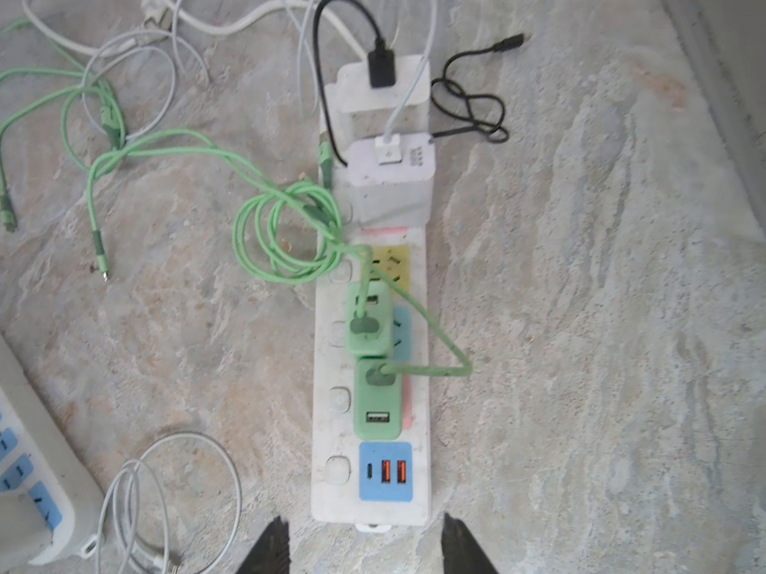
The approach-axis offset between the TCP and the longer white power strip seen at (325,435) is 12.5 centimetres.
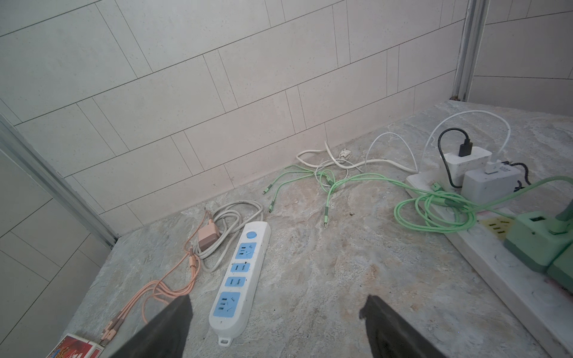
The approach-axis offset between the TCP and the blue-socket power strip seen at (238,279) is 15.7 centimetres.
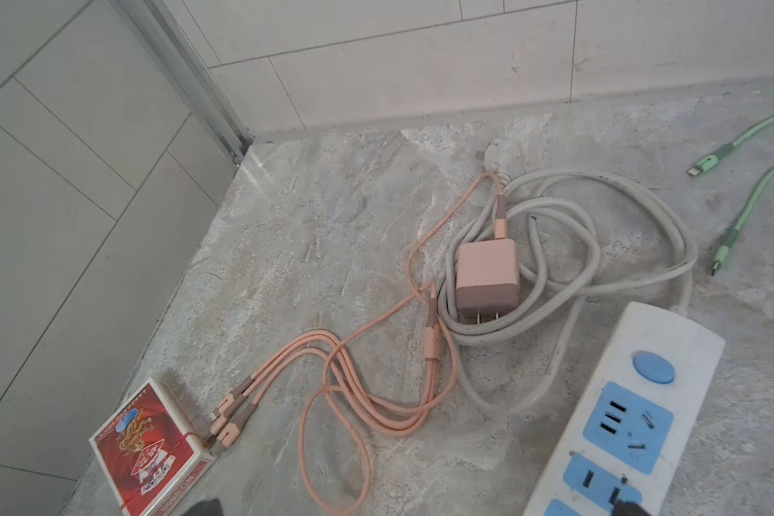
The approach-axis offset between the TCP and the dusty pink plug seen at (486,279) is 18.0 centimetres.
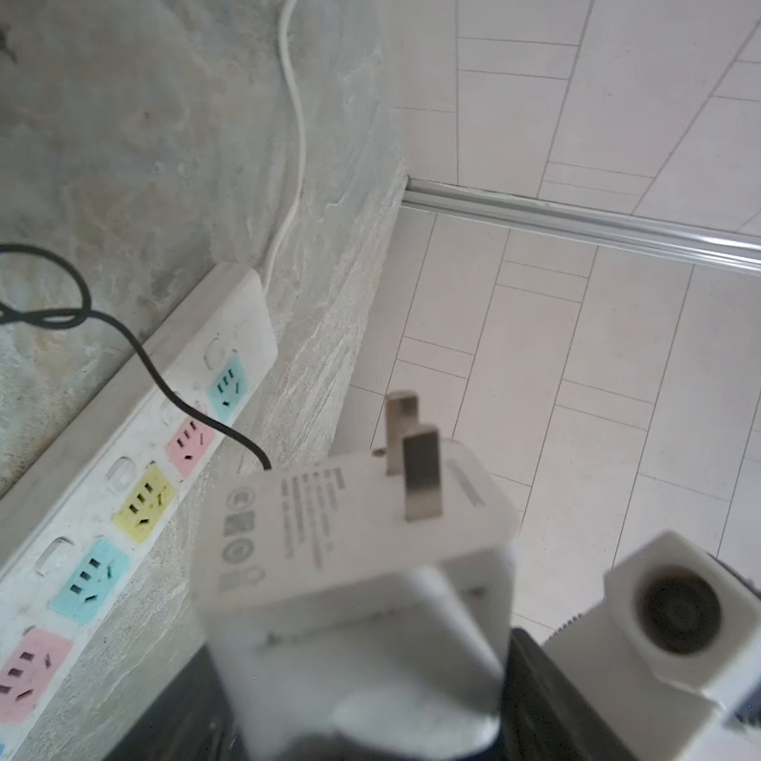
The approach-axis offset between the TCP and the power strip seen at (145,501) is 12.9 centimetres.
